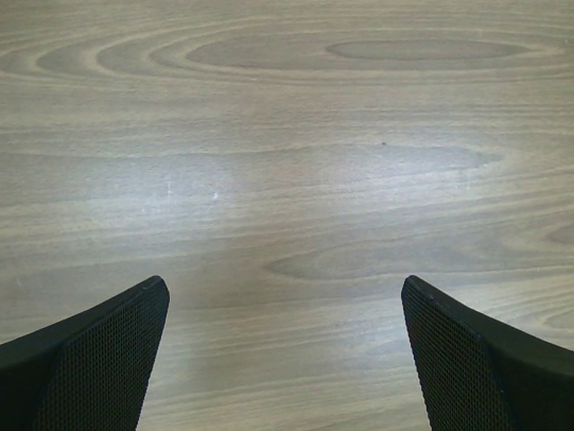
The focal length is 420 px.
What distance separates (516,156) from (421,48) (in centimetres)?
10.8

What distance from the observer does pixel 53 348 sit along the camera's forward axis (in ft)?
0.28

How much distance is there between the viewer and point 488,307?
11.97 inches

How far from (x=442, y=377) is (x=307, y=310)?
0.18 m

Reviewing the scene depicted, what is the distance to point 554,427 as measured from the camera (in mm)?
59

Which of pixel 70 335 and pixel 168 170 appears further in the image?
pixel 168 170

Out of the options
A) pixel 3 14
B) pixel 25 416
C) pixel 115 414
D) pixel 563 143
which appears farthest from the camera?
pixel 563 143

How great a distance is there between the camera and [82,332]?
0.308 feet

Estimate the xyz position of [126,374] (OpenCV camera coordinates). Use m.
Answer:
(-0.044, 0.044, 0.114)

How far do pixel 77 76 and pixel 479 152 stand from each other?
28.2 centimetres

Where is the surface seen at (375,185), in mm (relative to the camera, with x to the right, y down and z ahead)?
(63, -21, 295)

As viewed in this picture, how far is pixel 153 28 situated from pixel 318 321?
226mm

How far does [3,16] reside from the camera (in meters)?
0.27

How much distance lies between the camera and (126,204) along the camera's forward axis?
10.82 inches

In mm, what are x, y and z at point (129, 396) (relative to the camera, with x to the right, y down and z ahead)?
(-45, 51, 116)

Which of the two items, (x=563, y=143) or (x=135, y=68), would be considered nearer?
(x=135, y=68)

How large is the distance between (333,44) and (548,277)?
238mm

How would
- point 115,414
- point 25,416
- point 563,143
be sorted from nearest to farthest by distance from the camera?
point 25,416 < point 115,414 < point 563,143

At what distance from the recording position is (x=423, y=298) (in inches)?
4.87

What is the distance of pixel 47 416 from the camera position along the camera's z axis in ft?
0.26

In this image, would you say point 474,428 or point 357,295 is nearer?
point 474,428

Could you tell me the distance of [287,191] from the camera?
28.8 centimetres

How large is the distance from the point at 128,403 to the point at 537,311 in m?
0.31
